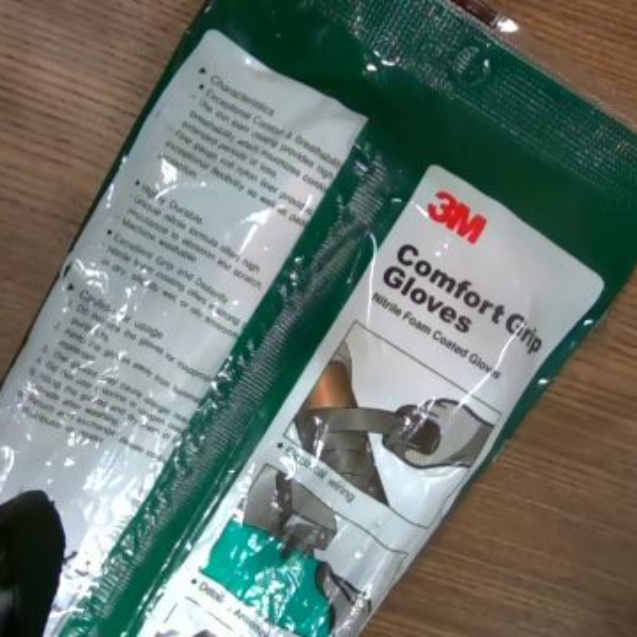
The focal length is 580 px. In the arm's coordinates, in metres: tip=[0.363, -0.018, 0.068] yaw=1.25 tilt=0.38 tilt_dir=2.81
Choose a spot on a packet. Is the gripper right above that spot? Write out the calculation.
Packet: at (377, 214)
Where the gripper would land: (355, 425)
Gap right in the image ≈ 0.006 m
Gap up in the image ≈ 0.058 m
Image right, in the arm's axes = (cos(yaw), sin(yaw)) = (cos(1.25), sin(1.25)) = (0.315, 0.949)
Image up, in the arm's axes = (-sin(yaw), cos(yaw)) = (-0.949, 0.315)
Move = gap right * image right + gap up * image up = 0.006 * (0.315, 0.949) + 0.058 * (-0.949, 0.315) = (-0.053, 0.024) m
Goal = tip + move = (0.363, -0.018) + (-0.053, 0.024) = (0.310, 0.006) m
Distance to move = sqrt((-0.053)^2 + 0.024^2) = 0.058 m
Lined up (within 0.02 m)? 0.058 >= 0.02, so no
